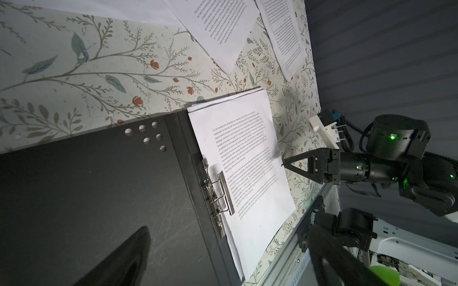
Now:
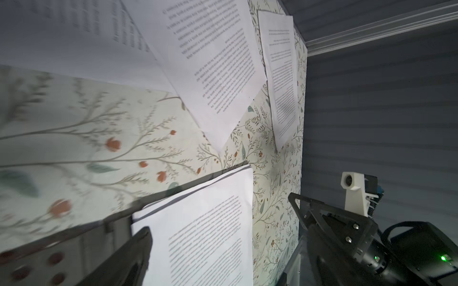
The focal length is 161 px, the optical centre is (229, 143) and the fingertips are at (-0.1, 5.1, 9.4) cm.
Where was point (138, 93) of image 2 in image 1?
[160, 29]
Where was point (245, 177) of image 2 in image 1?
[261, 97]
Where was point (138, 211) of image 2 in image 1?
[189, 107]
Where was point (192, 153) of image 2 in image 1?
[208, 76]
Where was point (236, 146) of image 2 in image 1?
[243, 73]
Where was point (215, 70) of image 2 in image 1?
[210, 8]
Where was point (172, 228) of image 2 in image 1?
[213, 123]
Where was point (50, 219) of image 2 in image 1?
[134, 107]
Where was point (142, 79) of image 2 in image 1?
[159, 18]
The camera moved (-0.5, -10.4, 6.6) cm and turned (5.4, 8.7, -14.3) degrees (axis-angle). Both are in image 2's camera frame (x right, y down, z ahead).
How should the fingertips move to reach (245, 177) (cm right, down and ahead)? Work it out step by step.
Same point in image 1: (261, 97)
Lens distortion: small, but non-square pixels can throw off triangulation
Estimated depth ≈ 29.5 cm
Right of the camera ≈ 2.9 cm
Down from the camera ≈ 5.9 cm
Offset = (right, down, depth) − fingertips = (2.9, 5.9, 29.5) − (-0.1, 5.1, 9.4) = (3.0, 0.8, 20.1) cm
Between the fingers? no
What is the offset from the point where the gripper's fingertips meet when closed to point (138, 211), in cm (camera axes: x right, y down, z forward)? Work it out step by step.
Same point in image 1: (189, 107)
Lens distortion: small
Without the rotation = (189, 107) rotated by (-5.4, -8.7, 14.3) degrees = (172, 109)
Shift in y = 109 − 211 = -102 px
Pixels from centre = 109 − 143 = -34 px
Depth = (focal length × move down − pixels from centre × move ahead) ÷ shift = (161 × (-10.4) − (-34) × 6.6) ÷ (-102) = (-1674.4 − (-224.4)) ÷ (-102) = -1450 ÷ (-102) = 14.2 cm
Right of the camera ≈ -8.0 cm
Down from the camera ≈ 5.6 cm
Offset = (right, down, depth) − fingertips = (-8.0, 5.6, 14.2) − (-0.1, 5.1, 9.4) = (-7.9, 0.5, 4.8) cm
Between the fingers? no
